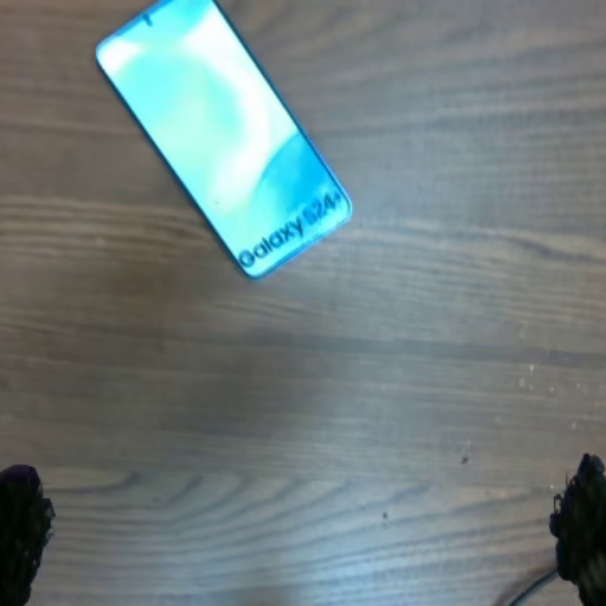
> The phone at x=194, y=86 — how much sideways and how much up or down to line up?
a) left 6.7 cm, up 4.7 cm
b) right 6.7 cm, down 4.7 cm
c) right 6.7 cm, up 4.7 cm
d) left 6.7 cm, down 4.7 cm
a
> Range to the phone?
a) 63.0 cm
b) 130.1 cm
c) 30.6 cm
c
